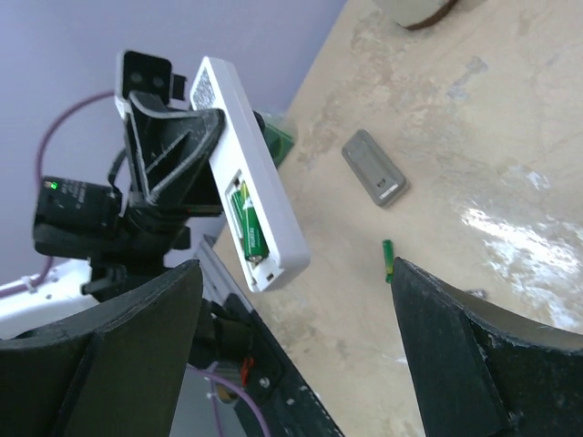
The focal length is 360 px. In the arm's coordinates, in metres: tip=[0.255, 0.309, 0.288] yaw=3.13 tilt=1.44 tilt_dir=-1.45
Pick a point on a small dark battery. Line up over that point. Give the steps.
Small dark battery: pixel (256, 250)
Going straight down, the gripper lands at: (515, 349)
Gap right in the picture ≈ -0.027 m
Gap up in the picture ≈ 0.017 m
Picture right, in the arm's axes = (cos(yaw), sin(yaw)) = (cos(3.13), sin(3.13)) = (-1.000, 0.012)
Picture up, in the arm's axes = (-sin(yaw), cos(yaw)) = (-0.012, -1.000)
Move = gap right * picture right + gap up * picture up = -0.027 * (-1.000, 0.012) + 0.017 * (-0.012, -1.000) = (0.027, -0.017) m
Goal = tip + move = (0.255, 0.309) + (0.027, -0.017) = (0.282, 0.292) m
Distance to move = sqrt(0.027^2 + (-0.017)^2) = 0.032 m
Lined up already (within 0.02 m)? 0.032 >= 0.02, so no
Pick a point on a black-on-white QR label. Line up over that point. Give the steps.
Black-on-white QR label: pixel (203, 96)
Going straight down, the gripper lands at: (515, 349)
Gap right in the picture ≈ -0.052 m
Gap up in the picture ≈ 0.121 m
Picture right, in the arm's axes = (cos(yaw), sin(yaw)) = (cos(3.13), sin(3.13)) = (-1.000, 0.012)
Picture up, in the arm's axes = (-sin(yaw), cos(yaw)) = (-0.012, -1.000)
Move = gap right * picture right + gap up * picture up = -0.052 * (-1.000, 0.012) + 0.121 * (-0.012, -1.000) = (0.051, -0.122) m
Goal = tip + move = (0.255, 0.309) + (0.051, -0.122) = (0.306, 0.187) m
Distance to move = sqrt(0.051^2 + (-0.122)^2) = 0.132 m
Lined up already (within 0.02 m)? 0.132 >= 0.02, so no
